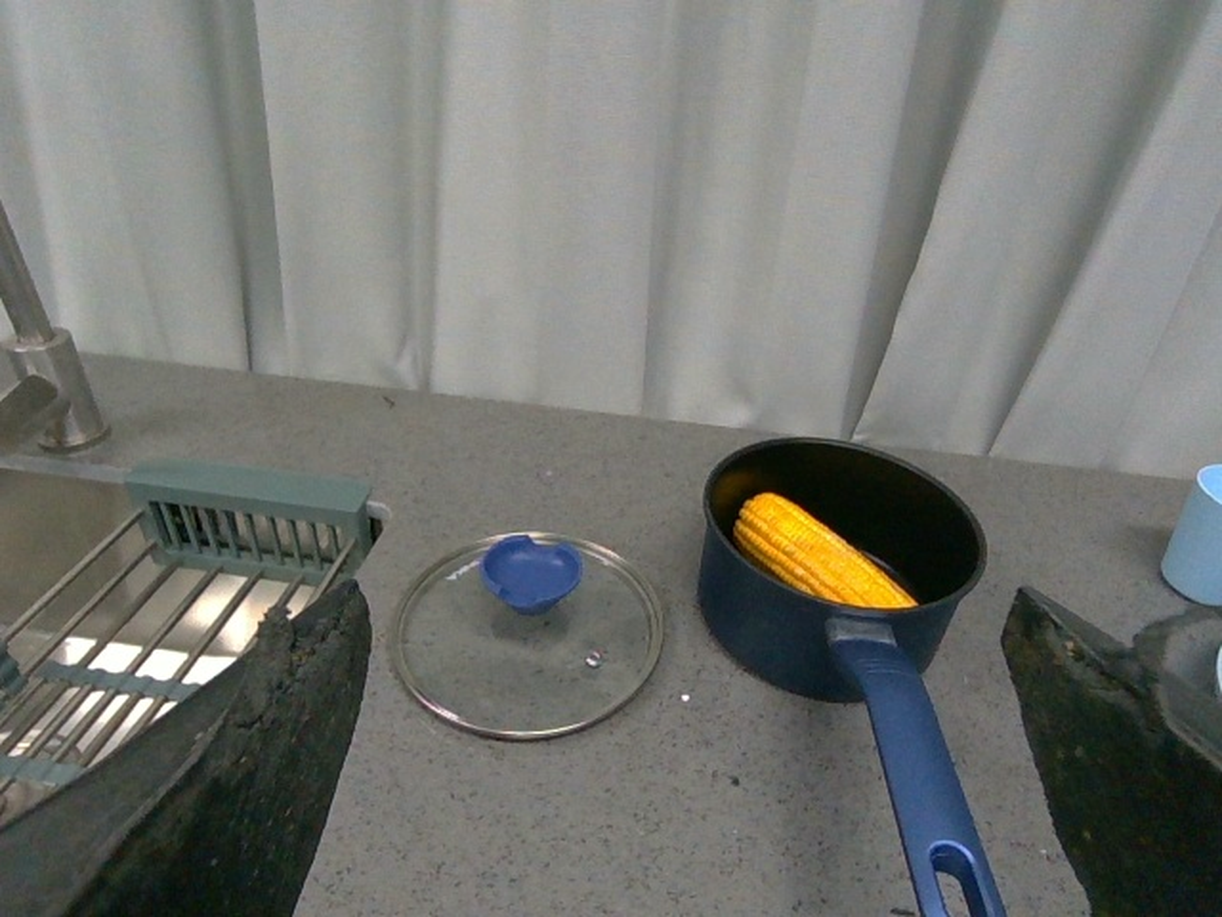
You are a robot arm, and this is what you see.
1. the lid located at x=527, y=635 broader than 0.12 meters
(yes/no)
Yes
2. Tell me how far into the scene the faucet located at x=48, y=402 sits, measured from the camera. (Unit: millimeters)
577 millimeters
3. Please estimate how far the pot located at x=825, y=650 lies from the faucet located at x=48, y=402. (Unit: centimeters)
59.0 centimeters
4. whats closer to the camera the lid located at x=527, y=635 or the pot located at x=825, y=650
The pot
